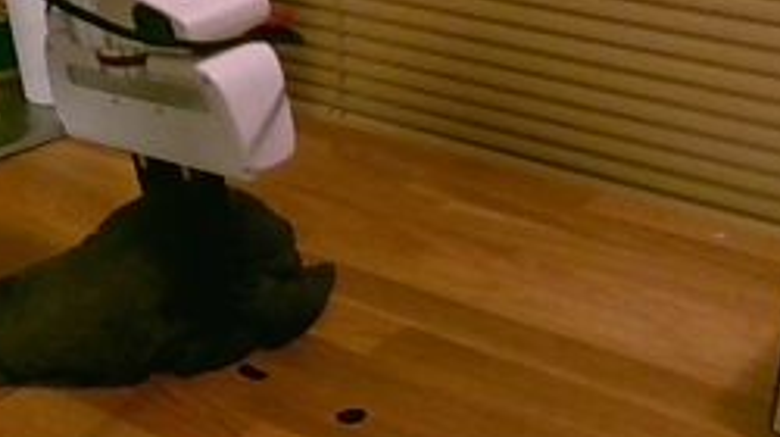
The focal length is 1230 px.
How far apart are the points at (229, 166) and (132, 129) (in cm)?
9.1
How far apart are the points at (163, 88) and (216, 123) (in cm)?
5.0
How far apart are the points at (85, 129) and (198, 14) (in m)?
0.174
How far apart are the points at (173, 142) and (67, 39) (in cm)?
10.4
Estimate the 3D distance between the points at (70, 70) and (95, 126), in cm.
3.8
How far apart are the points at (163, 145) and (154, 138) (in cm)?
0.9
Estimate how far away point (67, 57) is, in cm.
77.9
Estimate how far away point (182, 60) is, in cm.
68.0
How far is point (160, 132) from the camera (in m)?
0.745
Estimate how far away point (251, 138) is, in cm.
69.1
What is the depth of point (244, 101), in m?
0.684
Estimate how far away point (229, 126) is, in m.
0.687
